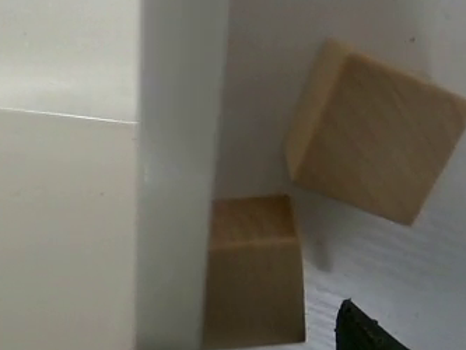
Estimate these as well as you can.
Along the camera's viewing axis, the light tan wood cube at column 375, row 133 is 11.7 centimetres out.
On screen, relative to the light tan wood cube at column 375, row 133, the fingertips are lower.
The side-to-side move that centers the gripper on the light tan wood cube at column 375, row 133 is 3.3 centimetres to the right.
